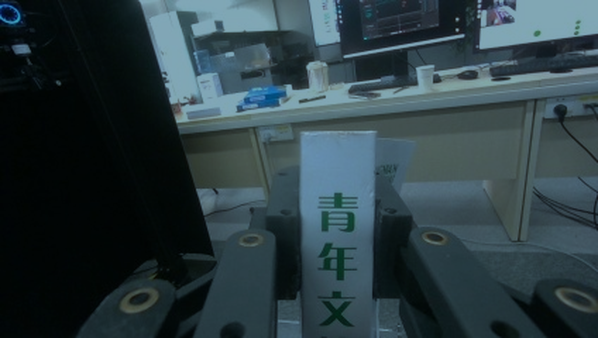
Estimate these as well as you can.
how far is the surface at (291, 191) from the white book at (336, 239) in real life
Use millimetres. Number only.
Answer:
21
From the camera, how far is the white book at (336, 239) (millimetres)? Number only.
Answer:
85
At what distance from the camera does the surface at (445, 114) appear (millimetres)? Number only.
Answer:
1258
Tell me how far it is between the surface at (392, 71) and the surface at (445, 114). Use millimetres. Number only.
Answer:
559
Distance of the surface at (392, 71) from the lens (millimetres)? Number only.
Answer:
1707
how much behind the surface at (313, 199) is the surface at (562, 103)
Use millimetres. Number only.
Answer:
1035
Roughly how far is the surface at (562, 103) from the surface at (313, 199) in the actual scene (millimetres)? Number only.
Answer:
1436
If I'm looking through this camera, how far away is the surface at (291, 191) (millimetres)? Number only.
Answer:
96
